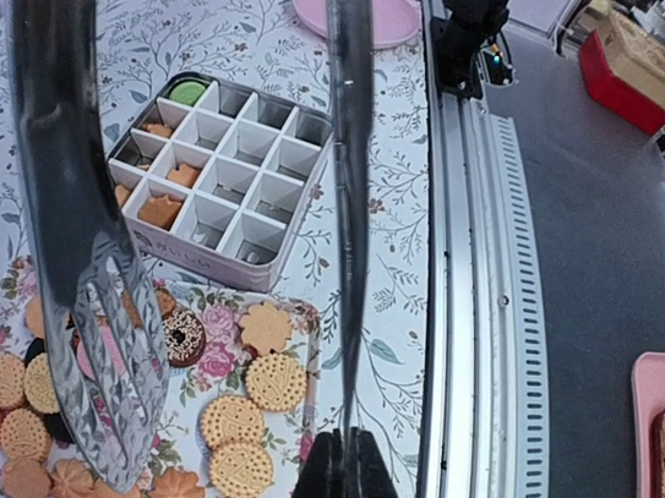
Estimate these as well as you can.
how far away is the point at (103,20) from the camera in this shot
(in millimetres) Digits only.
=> 491
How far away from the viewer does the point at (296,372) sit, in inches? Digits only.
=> 12.5
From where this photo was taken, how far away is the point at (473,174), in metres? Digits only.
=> 0.468
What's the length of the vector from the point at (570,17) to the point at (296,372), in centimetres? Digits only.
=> 80.7
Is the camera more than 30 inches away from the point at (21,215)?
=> no
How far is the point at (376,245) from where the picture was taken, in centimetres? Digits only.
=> 40.0
